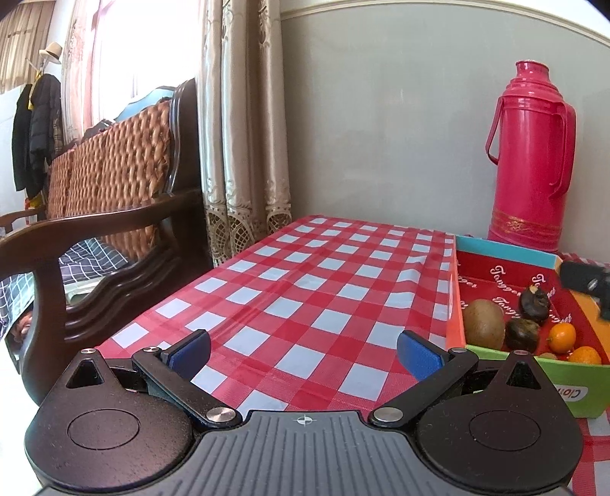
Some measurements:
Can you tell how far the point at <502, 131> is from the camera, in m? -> 0.360
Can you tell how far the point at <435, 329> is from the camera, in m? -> 0.251
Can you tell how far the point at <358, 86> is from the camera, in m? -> 0.538
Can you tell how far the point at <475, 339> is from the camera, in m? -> 0.184
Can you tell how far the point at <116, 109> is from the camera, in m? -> 1.089
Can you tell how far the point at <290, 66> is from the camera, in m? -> 0.584
